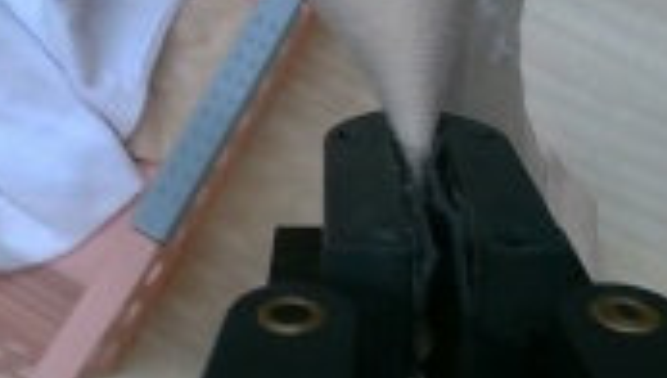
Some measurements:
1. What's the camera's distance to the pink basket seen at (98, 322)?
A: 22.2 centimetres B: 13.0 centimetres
A: 22.2 centimetres
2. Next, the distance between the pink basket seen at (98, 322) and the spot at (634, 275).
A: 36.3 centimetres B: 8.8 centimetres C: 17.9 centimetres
C: 17.9 centimetres
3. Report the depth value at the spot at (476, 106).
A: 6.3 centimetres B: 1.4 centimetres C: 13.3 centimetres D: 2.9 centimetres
C: 13.3 centimetres
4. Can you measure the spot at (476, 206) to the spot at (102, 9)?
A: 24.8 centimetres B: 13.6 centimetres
A: 24.8 centimetres
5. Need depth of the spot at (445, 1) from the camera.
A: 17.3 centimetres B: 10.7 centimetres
B: 10.7 centimetres
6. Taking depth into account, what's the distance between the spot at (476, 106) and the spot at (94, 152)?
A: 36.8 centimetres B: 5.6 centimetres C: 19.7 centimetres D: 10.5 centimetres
C: 19.7 centimetres
